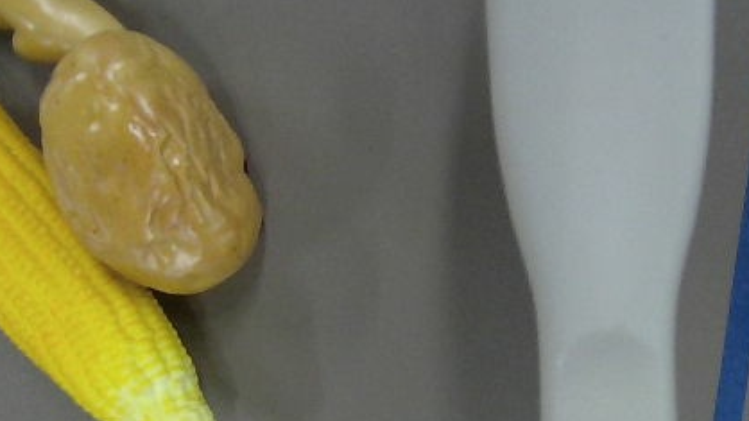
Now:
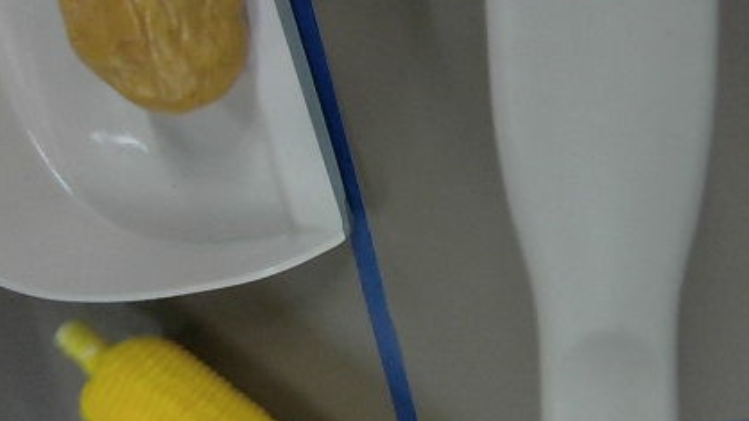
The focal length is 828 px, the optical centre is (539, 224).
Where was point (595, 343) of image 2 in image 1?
moved
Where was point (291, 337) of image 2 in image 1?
out of view
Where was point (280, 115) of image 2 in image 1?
out of view
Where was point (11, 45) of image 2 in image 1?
out of view
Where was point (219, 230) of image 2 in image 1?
out of view
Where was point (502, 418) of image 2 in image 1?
out of view
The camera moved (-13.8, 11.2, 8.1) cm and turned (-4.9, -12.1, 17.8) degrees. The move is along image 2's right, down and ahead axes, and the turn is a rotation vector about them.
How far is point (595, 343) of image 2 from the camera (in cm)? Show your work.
Match in image 1: it moved, so can't triangulate
Depth by eye ≈ 12.5 cm
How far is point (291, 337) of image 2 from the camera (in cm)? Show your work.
Match in image 1: out of view, so can't triangulate
Depth by eye ≈ 36.6 cm
